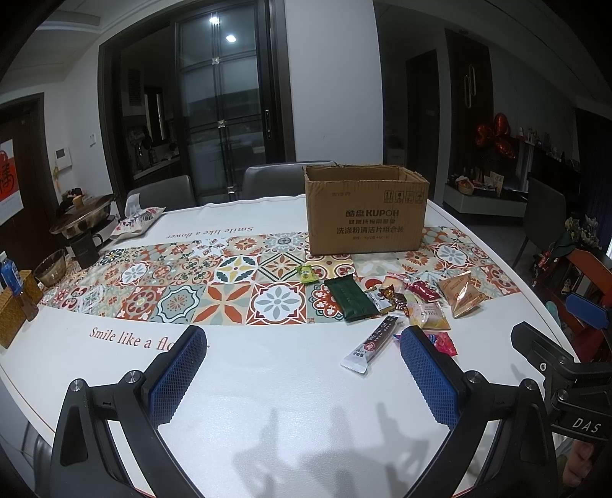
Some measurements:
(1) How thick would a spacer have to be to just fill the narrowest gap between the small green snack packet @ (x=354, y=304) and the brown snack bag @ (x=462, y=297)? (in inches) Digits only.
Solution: 4.6
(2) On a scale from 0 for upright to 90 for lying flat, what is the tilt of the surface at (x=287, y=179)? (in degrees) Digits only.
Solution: 30
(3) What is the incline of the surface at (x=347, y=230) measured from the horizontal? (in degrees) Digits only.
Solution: 88
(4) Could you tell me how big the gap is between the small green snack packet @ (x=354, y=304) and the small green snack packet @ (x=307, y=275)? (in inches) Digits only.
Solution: 0.8
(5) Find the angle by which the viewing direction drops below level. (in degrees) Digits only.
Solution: 31
